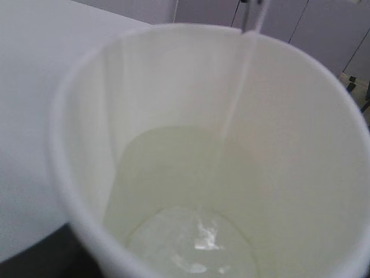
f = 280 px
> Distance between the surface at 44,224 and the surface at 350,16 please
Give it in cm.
197.1 centimeters
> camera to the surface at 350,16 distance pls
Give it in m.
1.687 meters
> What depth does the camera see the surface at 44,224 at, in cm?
20.1 centimeters
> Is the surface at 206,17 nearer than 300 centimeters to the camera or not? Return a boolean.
true
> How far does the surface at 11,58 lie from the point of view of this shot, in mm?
348 millimeters
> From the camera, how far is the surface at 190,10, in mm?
1737 millimeters
